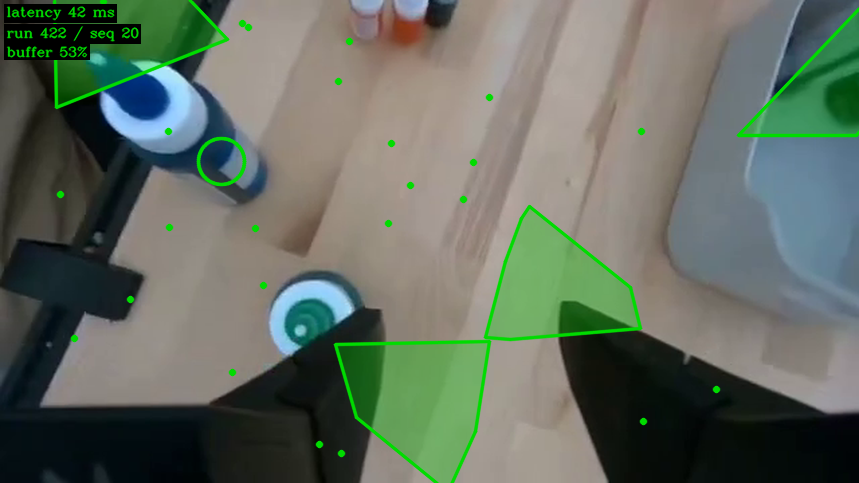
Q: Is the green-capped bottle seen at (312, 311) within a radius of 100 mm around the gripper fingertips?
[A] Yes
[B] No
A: A
